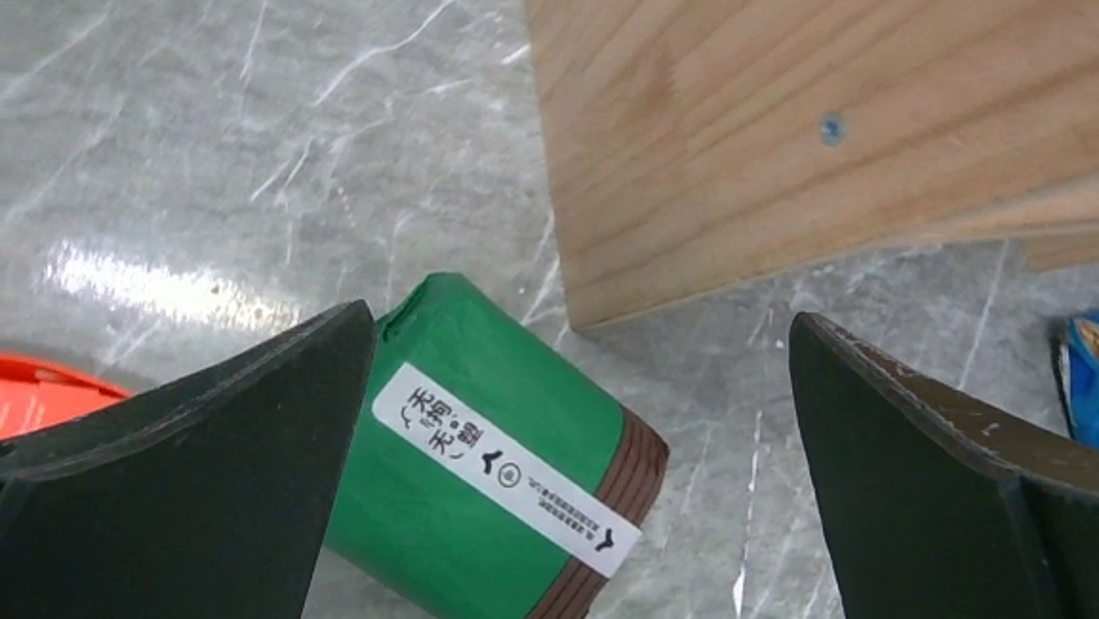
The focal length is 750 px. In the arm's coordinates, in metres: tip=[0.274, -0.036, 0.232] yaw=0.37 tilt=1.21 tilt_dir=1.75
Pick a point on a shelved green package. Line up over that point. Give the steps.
Shelved green package: at (501, 480)
Where the gripper would land: (436, 374)
Gap right in the image ~ 0.024 m
Gap up in the image ~ -0.034 m
Image right, in the arm's axes = (cos(yaw), sin(yaw)) = (cos(0.37), sin(0.37)) = (0.932, 0.362)
Image up, in the arm's axes = (-sin(yaw), cos(yaw)) = (-0.362, 0.932)
Move = gap right * image right + gap up * image up = 0.024 * (0.932, 0.362) + (-0.034) * (-0.362, 0.932) = (0.035, -0.023) m
New position = tip + move = (0.274, -0.036) + (0.035, -0.023) = (0.309, -0.059) m
Length of the move = sqrt(0.035**2 + (-0.023)**2) = 0.042 m
Already lined up (within 0.02 m)? 0.042 >= 0.02, so no
